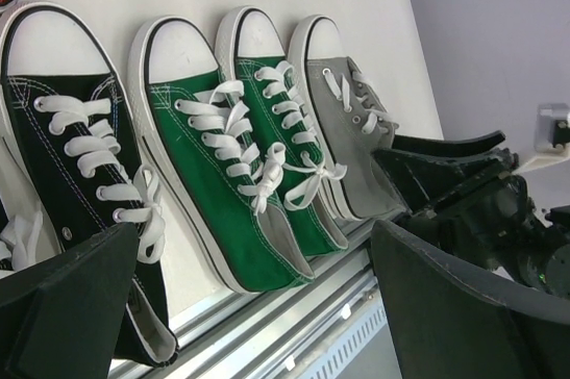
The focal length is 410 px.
If I'm facing the camera, should I look to my left or right of the grey sneaker at column 354, row 124 to find the black shoe at column 63, row 116?
right
Should a stitched panorama frame go on the left or right edge to reveal more space on the side of the gripper opposite the black shoe at column 63, row 116?
right
If you extend the line from the grey sneaker at column 354, row 124 through the green shoe at column 248, row 49 beyond the green shoe at column 248, row 49, does it keep heading left or right horizontally?
left
In a depth map from this camera where larger values mean farther, would the grey sneaker at column 354, row 124 have a larger value than the black shoe at column 63, row 116?
yes
